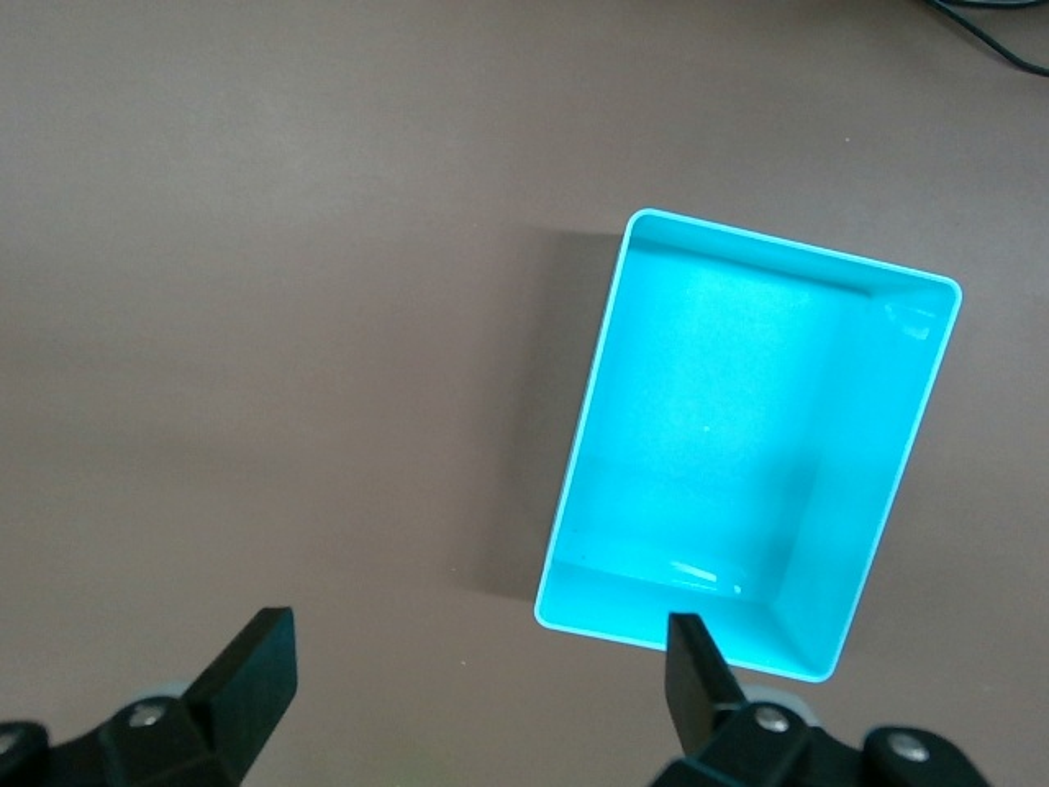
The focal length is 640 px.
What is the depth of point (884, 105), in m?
0.51
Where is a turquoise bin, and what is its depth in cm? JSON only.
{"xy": [762, 376], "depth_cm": 55.2}
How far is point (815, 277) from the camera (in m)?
0.53
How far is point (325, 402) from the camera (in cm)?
56.7
